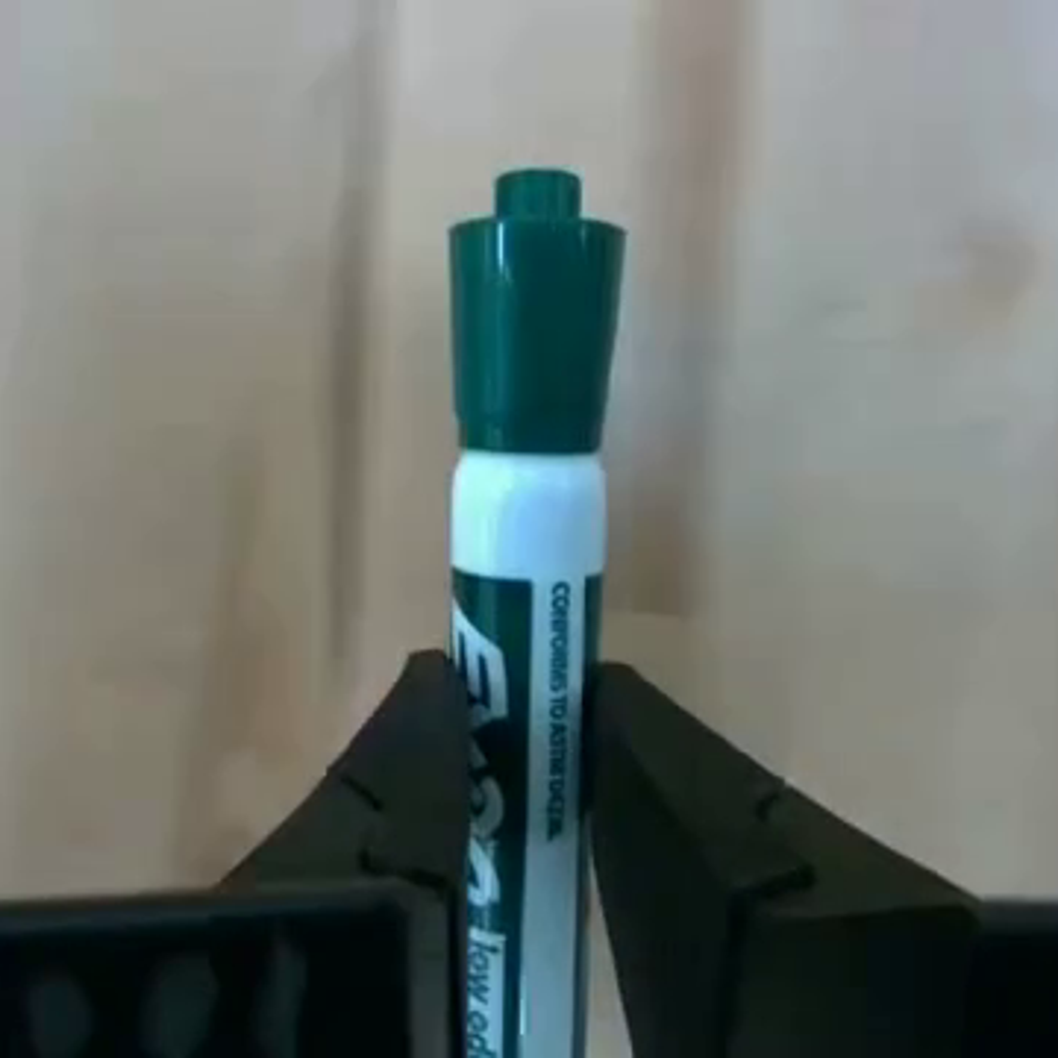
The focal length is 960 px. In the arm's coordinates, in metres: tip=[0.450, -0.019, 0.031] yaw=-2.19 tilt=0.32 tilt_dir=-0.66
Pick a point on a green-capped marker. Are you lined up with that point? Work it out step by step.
Green-capped marker: pixel (527, 530)
Spot straight below the gripper: (539, 703)
Error right in the picture ≈ -0.003 m
Error up in the picture ≈ 0.020 m
Picture right, in the arm's axes = (cos(yaw), sin(yaw)) = (cos(-2.19), sin(-2.19)) = (-0.580, -0.814)
Picture up, in the arm's axes = (-sin(yaw), cos(yaw)) = (0.814, -0.580)
Move = error right * picture right + error up * picture up = -0.003 * (-0.580, -0.814) + 0.020 * (0.814, -0.580) = (0.018, -0.009) m
Goal = tip + move = (0.450, -0.019) + (0.018, -0.009) = (0.468, -0.028) m
Length of the move = sqrt(0.018^2 + (-0.009)^2) = 0.02012 m
Lined up (within 0.02 m)? 0.02012 >= 0.02, so no
